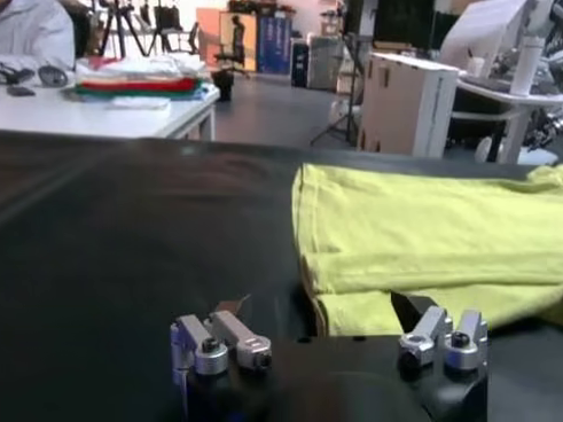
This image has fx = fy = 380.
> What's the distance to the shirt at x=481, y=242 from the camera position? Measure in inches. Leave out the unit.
14.6
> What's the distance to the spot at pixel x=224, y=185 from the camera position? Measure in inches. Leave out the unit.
19.1
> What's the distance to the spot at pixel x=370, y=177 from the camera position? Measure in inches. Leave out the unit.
20.3
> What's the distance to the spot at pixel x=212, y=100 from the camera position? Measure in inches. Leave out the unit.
42.9
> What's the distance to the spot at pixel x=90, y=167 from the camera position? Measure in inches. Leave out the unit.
20.5
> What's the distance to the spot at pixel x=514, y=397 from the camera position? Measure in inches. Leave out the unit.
8.5
